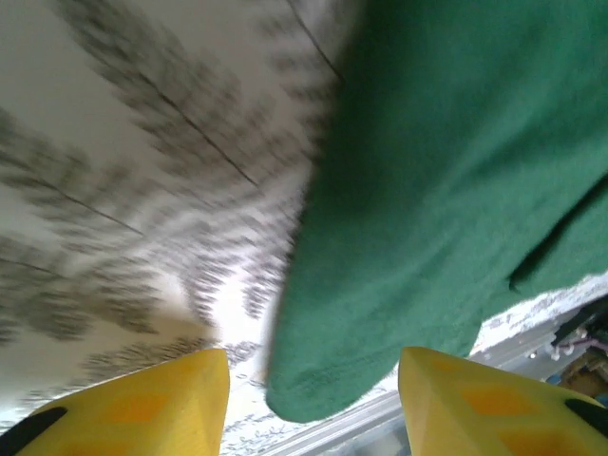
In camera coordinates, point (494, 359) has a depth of 32 centimeters.
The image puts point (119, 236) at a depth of 6 centimeters.
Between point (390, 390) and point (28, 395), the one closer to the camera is point (28, 395).
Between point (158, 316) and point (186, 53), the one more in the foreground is point (186, 53).
